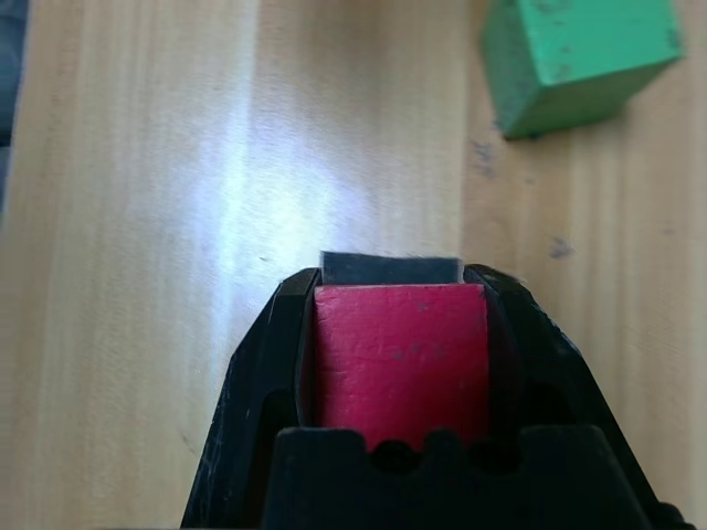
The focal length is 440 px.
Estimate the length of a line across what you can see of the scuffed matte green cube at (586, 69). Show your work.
True size ≈ 5.3 cm
Endpoints: (486, 69), (663, 69)
Size in the image = 663 - 486 = 177 px
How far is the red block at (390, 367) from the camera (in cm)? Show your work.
True size ≈ 3.9 cm
Endpoints: (316, 369), (487, 366)
Size in the image = √((487 - 316)² + (369 - 366)²) = 171 px
Depth = focal length · true size / size in the image = 440 · 3.9 / 171 = 10.0 cm
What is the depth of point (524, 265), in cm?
15.2
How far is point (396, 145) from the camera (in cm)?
15.9
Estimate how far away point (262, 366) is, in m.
0.08
